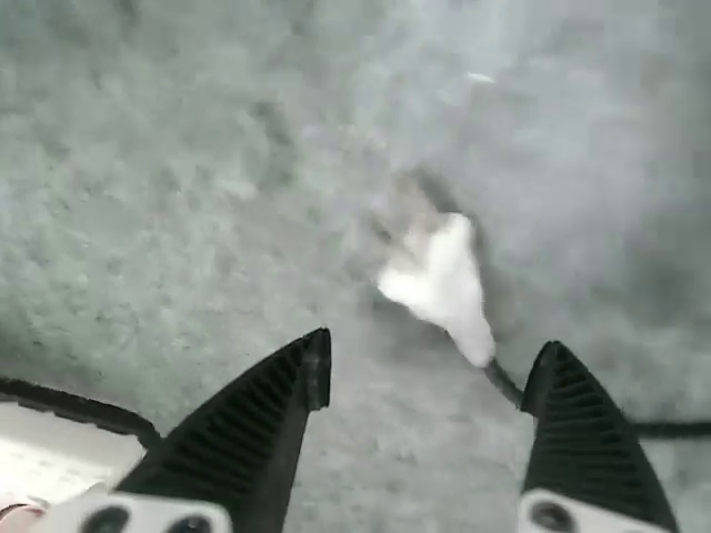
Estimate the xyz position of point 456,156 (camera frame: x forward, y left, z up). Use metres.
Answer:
(0.111, -0.020, 0.025)

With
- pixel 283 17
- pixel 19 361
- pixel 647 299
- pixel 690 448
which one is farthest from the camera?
pixel 19 361

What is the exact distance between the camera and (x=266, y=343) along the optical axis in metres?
0.149

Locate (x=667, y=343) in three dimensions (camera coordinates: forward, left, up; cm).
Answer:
(12.8, -7.7, -2.0)

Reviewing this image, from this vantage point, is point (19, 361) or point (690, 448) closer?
point (690, 448)

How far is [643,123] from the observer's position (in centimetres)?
10.2

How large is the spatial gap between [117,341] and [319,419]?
68mm

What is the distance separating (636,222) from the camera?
0.113 metres

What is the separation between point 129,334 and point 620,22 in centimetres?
15.1

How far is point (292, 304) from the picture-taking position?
140mm

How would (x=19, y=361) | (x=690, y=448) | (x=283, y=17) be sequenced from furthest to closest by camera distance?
(x=19, y=361) → (x=690, y=448) → (x=283, y=17)

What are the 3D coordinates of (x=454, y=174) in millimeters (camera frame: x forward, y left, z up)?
(114, -20, 21)

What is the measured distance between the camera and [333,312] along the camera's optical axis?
13.9 cm

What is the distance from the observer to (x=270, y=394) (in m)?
0.105

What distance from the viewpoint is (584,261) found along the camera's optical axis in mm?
120

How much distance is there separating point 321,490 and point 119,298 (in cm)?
9.8

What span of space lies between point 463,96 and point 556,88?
0.060ft

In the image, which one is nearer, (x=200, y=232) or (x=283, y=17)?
(x=283, y=17)

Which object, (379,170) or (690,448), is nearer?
(379,170)

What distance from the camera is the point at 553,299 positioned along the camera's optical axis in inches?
4.98

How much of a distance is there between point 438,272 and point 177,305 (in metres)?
0.076

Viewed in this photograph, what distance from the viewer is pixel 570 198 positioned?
0.112 meters

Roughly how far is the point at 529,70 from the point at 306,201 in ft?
0.187
